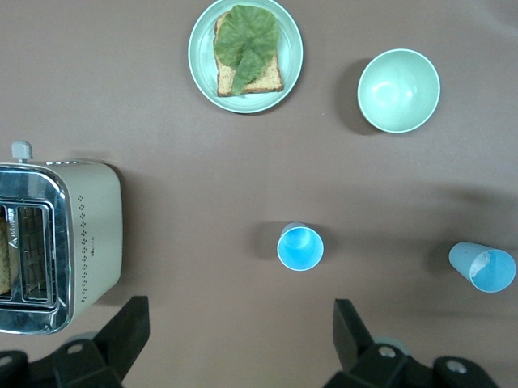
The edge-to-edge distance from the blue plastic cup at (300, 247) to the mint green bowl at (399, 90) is 8 inches.
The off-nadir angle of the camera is 8 degrees.
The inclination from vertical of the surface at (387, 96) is 89 degrees.
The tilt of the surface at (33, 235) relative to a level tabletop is 64 degrees.
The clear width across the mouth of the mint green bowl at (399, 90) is 5 inches.
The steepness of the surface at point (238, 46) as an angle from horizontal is 6 degrees.
